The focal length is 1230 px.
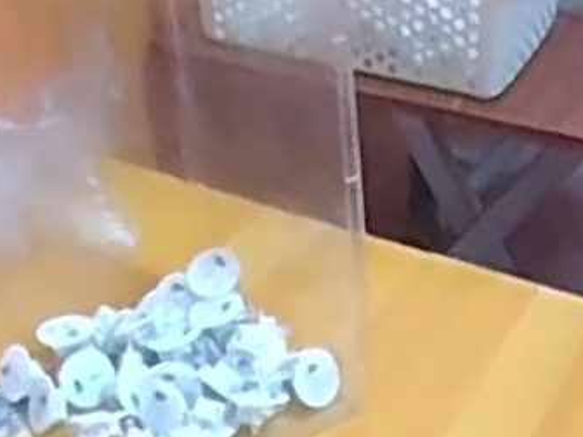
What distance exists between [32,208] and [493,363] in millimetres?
328

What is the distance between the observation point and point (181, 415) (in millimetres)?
682

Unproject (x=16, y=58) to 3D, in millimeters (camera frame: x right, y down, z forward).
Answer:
(-199, -116, 911)

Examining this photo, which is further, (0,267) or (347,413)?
(0,267)

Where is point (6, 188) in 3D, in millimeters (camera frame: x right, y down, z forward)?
(-190, -20, 833)

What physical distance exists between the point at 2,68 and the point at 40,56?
0.134 ft

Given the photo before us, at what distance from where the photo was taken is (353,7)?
98.2 centimetres

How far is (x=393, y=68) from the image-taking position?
39.22 inches

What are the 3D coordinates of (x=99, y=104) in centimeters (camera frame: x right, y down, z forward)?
(-13.9, -8.2, 90.7)

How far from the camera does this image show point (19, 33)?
91.7 cm

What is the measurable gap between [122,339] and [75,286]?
127mm

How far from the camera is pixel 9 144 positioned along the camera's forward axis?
83.5cm

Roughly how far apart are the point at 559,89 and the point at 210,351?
443 millimetres

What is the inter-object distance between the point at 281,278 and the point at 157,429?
5.84 inches

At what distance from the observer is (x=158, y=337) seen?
729mm

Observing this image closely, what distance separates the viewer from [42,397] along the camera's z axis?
703mm

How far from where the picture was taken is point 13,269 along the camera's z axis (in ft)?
2.733

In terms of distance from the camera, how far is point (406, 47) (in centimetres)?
98.4
